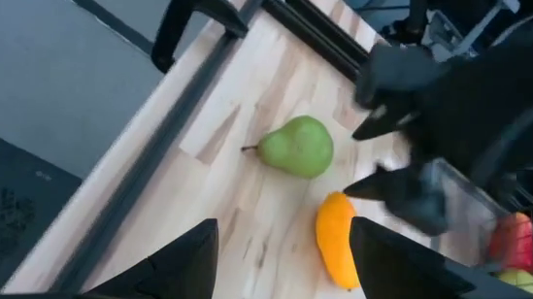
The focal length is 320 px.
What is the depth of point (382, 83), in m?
0.23
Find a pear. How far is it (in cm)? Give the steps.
Location: (294, 149)
Edge pixels: (278, 129), (306, 177)
Apparent size = √((306 - 278)² + (177 - 129)²) = 56 px
Physical size ≈ 6.7 cm
Depth = focal length · physical size / apparent size = 320 · 6.7 / 56 = 38.3 cm
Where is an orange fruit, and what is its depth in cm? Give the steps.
Location: (335, 213)
Edge pixels: (334, 192), (339, 285)
Apparent size = √((339 - 334)² + (285 - 192)²) = 93 px
Physical size ≈ 10.9 cm
Depth = focal length · physical size / apparent size = 320 · 10.9 / 93 = 37.5 cm
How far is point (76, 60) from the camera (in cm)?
116.9
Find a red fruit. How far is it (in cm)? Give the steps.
Location: (512, 241)
Edge pixels: (512, 215), (512, 267)
Apparent size = 267 - 215 = 52 px
Physical size ≈ 9.3 cm
Depth = focal length · physical size / apparent size = 320 · 9.3 / 52 = 57.2 cm
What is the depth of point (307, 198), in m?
0.41
